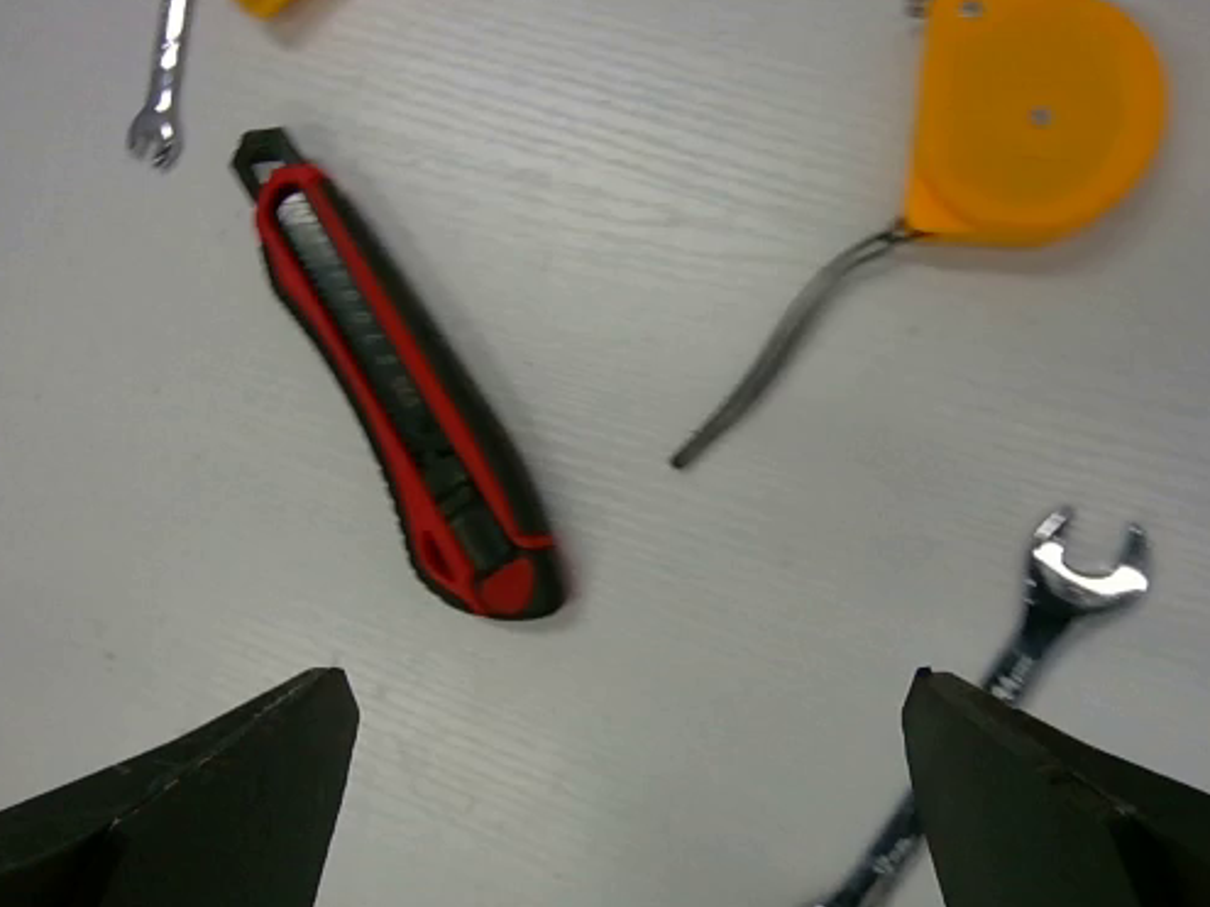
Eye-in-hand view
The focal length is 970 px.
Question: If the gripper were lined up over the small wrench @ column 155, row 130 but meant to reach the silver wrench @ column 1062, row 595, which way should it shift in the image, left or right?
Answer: Right

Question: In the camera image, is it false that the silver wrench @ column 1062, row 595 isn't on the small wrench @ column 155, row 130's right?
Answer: Yes

